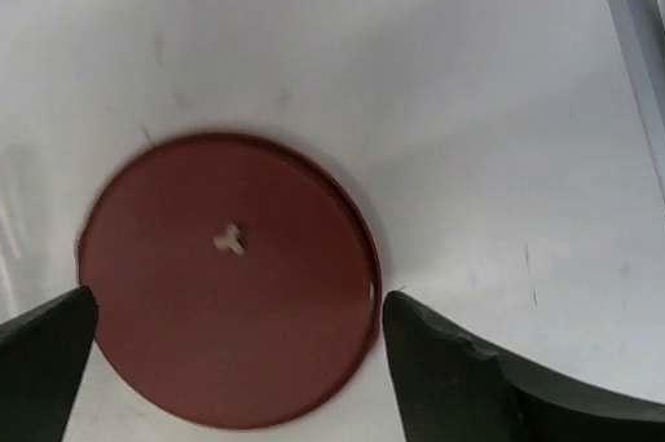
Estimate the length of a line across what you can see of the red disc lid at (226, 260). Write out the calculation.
Real size ≈ 13.8 cm
Endpoints: (192, 135), (271, 424)
Size in pixels = √((271 - 192)² + (424 - 135)²) = 300 px
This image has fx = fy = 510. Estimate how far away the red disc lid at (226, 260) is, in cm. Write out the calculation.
Distance from the camera = focal length · real size / size in pixels = 510 · 13.8 / 300 = 23.5 cm
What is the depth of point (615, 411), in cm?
6.4
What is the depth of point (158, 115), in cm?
22.6
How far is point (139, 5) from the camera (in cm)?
21.6
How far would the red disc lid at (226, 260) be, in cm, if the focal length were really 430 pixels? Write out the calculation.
Distance from the camera = focal length · real size / size in pixels = 430 · 13.8 / 300 = 19.8 cm
